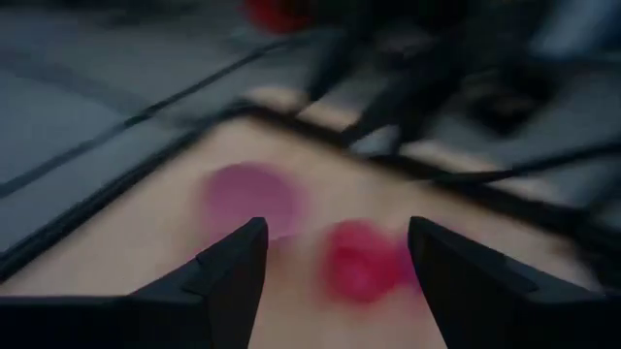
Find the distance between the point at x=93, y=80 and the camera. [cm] About 208.4 centimeters from the camera.
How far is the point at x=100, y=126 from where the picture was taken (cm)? Somewhere near 175.1 centimeters.
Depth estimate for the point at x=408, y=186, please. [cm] It's about 61.4 centimeters away.
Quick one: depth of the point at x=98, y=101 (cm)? It's about 192.6 centimeters away.
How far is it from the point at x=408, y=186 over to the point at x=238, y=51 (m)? The distance is about 2.716 meters.
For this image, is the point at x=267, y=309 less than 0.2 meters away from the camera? no
